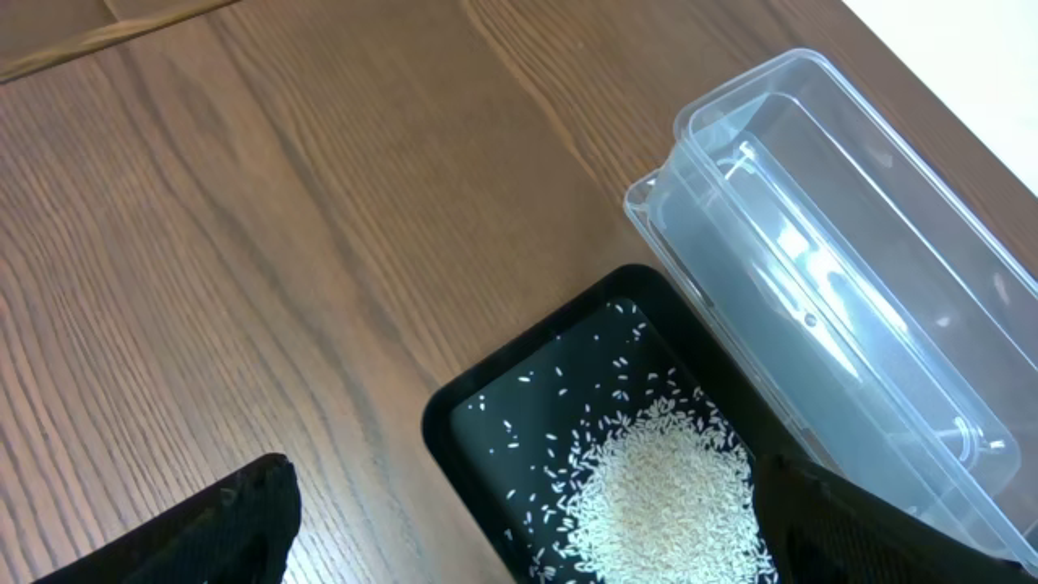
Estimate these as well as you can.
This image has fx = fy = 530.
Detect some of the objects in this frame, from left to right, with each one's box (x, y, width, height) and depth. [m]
black tray: [423, 266, 380, 315], 0.372 m
clear plastic container: [626, 49, 412, 525], 0.401 m

